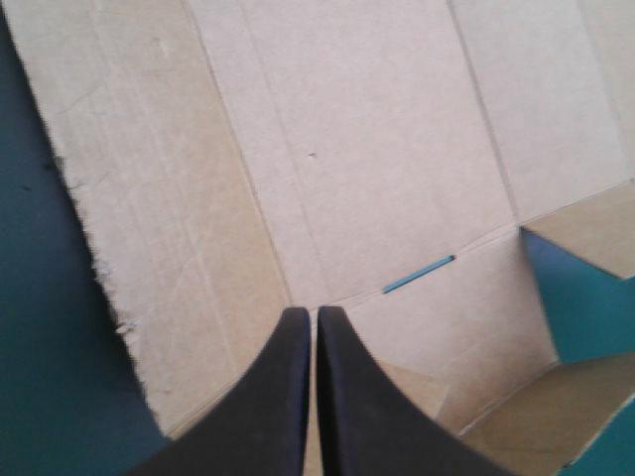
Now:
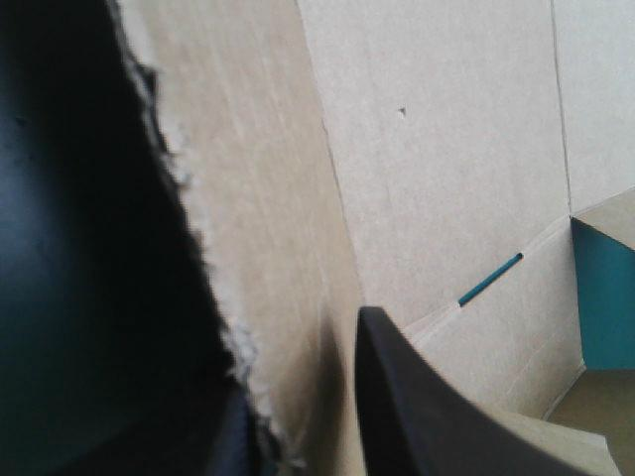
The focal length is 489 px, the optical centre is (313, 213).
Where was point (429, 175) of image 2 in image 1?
[341, 197]
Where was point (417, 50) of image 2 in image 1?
[322, 114]
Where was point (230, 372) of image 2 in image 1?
on the gripper
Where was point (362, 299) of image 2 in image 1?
[284, 281]
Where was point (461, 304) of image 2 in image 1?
[384, 292]
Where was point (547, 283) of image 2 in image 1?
[490, 281]
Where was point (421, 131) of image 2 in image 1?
[331, 167]
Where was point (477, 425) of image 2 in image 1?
on the gripper
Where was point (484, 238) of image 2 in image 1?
[406, 242]
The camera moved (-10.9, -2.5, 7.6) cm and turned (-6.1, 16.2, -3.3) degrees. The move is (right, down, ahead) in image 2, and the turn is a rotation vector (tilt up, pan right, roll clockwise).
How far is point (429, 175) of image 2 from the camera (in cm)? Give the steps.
In image 1: (341, 197)
Lens distortion: small
Corrected for the turn = (341, 197) rotated by (6.1, -16.2, 3.3) degrees = (203, 141)
Disparity in x = 203 - 429 = -226 px
Pixels from centre = 203 - 313 = -110 px
Depth = (focal length * move right - pixels from centre * move ahead) / disparity = (489 * (-10.9) - (-110) * 7.6) / (-226) = (-5330.1 - (-836)) / (-226) = -4494.1 / (-226) = 19.9 cm
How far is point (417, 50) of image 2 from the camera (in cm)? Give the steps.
In image 1: (322, 114)
Lens distortion: small
Corrected for the turn = (322, 114) rotated by (6.1, -16.2, 3.3) degrees = (187, 50)
Disparity in x = 187 - 417 = -230 px
Pixels from centre = 187 - 313 = -126 px
Depth = (focal length * move right - pixels from centre * move ahead) / disparity = (489 * (-10.9) - (-126) * 7.6) / (-230) = (-5330.1 - (-957.6)) / (-230) = -4372.5 / (-230) = 19.0 cm
